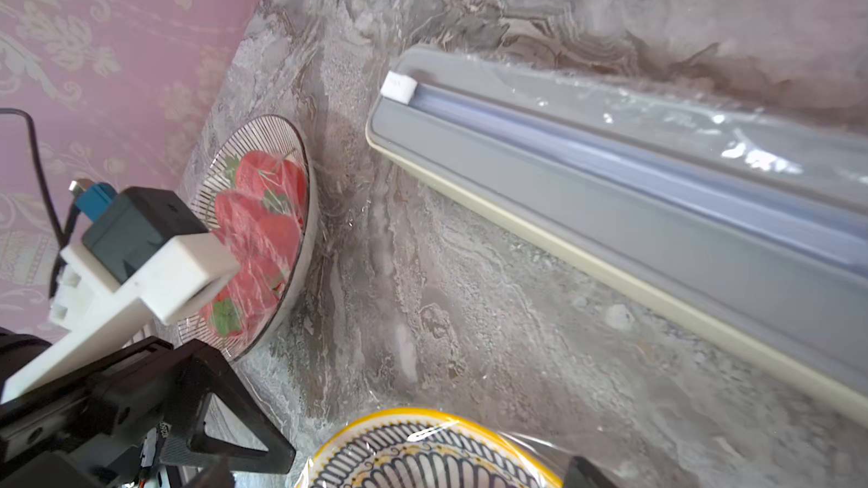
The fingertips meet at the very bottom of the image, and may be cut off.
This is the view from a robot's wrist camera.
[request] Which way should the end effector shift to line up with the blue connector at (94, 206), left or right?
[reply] Left
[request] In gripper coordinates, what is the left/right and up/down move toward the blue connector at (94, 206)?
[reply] Left: 12.4 centimetres and up: 4.2 centimetres
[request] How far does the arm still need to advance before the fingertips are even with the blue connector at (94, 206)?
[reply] 8.2 centimetres
